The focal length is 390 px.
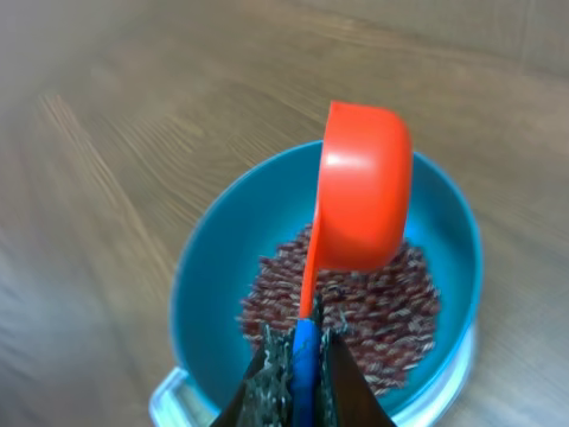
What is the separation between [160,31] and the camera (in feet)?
2.476

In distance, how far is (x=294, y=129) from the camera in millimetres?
430

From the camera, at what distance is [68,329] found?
1.284ft

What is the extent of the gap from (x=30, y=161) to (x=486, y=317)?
0.685 metres

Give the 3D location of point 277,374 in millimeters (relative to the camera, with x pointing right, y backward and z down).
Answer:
(-1, -70, 29)

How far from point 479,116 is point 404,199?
27.1 cm

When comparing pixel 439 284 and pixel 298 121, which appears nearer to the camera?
pixel 439 284

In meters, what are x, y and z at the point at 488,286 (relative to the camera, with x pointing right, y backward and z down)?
(0.141, -0.253, 0.050)

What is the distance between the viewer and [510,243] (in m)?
0.263

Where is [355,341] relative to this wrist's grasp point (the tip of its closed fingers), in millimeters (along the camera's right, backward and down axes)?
(33, -121, 38)

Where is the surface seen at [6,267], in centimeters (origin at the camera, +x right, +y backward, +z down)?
(-33.8, -49.6, 6.6)

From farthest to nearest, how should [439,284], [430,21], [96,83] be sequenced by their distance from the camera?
[96,83]
[430,21]
[439,284]

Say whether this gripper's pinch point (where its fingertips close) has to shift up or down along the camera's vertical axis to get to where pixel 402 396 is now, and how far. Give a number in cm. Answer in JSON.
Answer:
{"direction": "down", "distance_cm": 6.0}

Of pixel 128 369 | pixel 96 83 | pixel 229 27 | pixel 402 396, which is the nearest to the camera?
pixel 402 396

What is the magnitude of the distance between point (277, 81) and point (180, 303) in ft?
1.170

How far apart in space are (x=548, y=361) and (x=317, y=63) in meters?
0.407

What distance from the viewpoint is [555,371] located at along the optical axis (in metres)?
0.212

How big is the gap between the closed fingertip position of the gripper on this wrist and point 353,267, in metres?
0.044

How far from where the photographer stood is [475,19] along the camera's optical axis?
0.365 metres

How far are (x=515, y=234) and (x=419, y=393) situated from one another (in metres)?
0.178

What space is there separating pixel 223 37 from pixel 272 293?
0.520m

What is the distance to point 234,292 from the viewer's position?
0.260 metres

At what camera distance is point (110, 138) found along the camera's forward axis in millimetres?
582

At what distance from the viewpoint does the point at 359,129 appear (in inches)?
4.81

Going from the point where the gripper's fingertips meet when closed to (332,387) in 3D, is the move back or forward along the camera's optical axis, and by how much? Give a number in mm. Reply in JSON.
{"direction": "back", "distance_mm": 29}

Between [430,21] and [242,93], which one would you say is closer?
[430,21]

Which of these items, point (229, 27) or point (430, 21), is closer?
point (430, 21)
